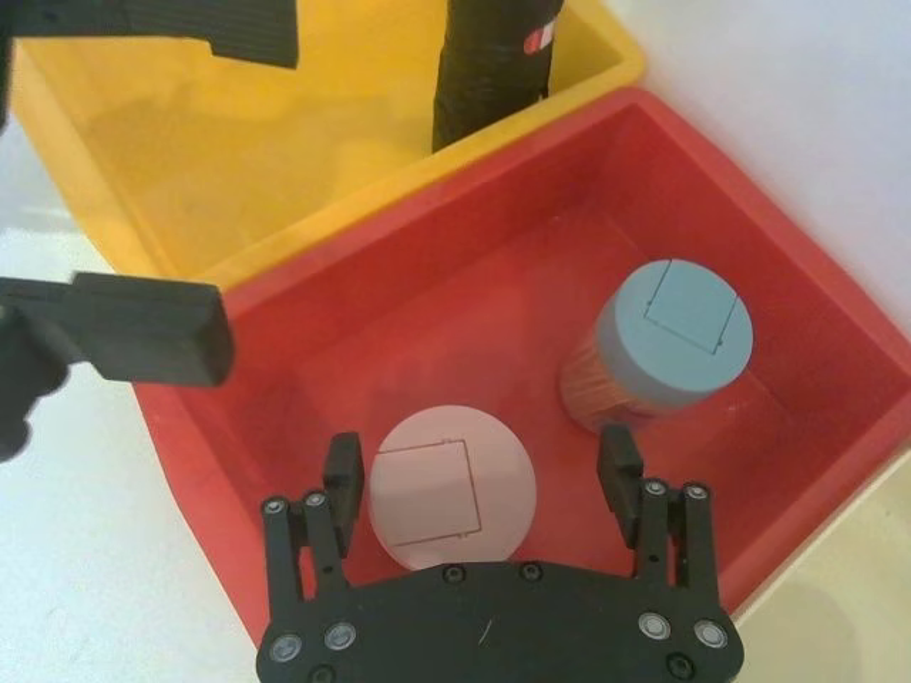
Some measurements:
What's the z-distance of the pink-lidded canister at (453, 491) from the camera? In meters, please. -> The depth is 0.161 m.
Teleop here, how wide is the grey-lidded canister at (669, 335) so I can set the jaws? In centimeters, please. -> Somewhere near 4.6 cm.
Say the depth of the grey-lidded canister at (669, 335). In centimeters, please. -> Looks like 18.6 cm.
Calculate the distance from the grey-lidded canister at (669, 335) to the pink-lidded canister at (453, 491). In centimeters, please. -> It's about 8.9 cm.
